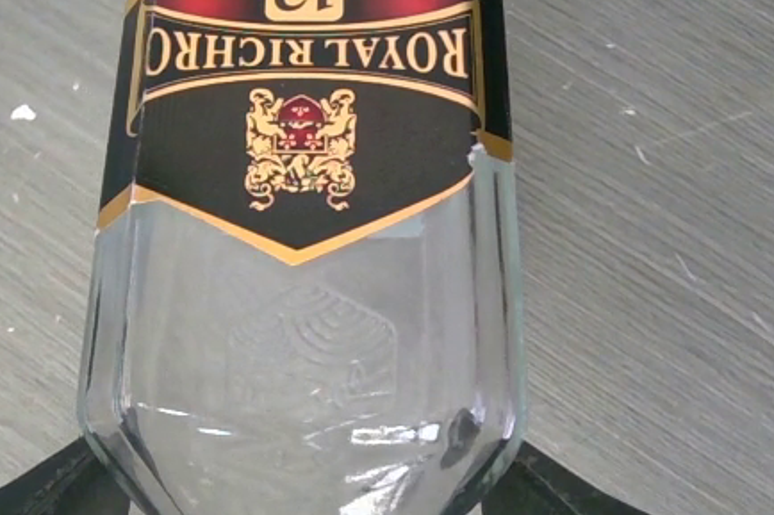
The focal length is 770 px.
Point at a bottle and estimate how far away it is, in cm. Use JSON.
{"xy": [298, 407], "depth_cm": 10.5}
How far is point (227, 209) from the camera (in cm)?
10.9
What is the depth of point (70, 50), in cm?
33.7
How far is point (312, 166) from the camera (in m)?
0.111
